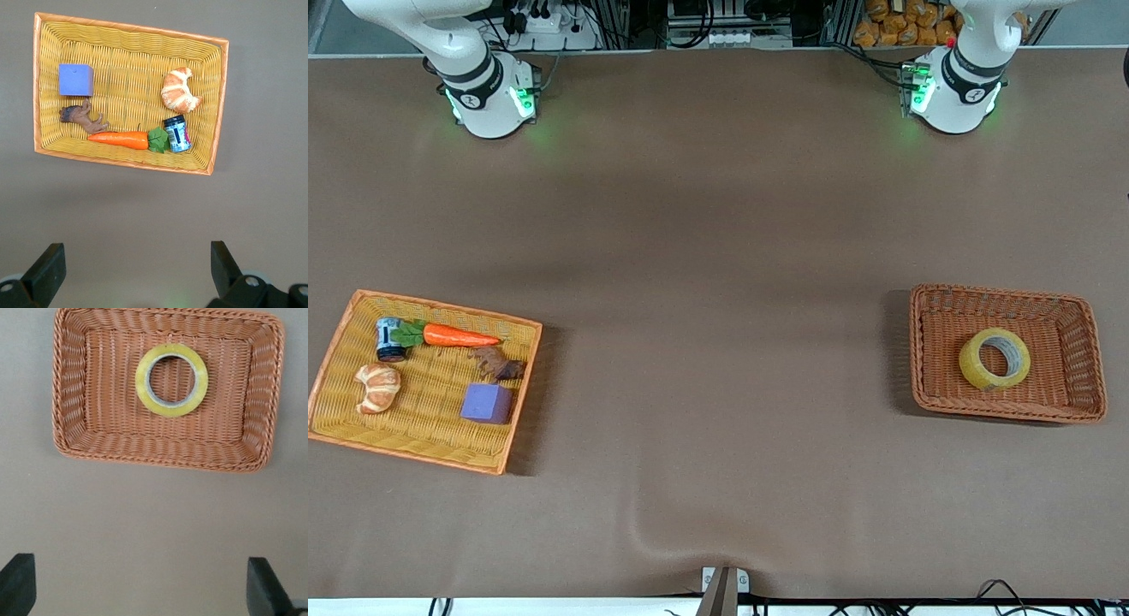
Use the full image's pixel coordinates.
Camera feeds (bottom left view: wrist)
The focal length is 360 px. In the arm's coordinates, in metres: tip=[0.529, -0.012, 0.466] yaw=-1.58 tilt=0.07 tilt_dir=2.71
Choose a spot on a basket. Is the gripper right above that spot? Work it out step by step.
Basket: at (168, 460)
Where the gripper would land: (166, 435)
Offset right in the picture ≈ 0.002 m
Offset up in the picture ≈ -0.032 m
Picture right, in the arm's axes = (cos(yaw), sin(yaw)) = (cos(-1.58), sin(-1.58)) = (-0.009, -1.000)
Picture up, in the arm's axes = (-sin(yaw), cos(yaw)) = (1.000, -0.009)
Move = offset right × picture right + offset up × picture up = 0.002 × (-0.009, -1.000) + (-0.032) × (1.000, -0.009) = (-0.032, -0.002) m
Target = tip + move = (0.529, -0.012) + (-0.032, -0.002) = (0.497, -0.014) m
Length of the move = √((-0.032)² + (-0.002)²) = 0.032 m
Lined up (within 0.02 m)? 0.032 ≥ 0.02, so no
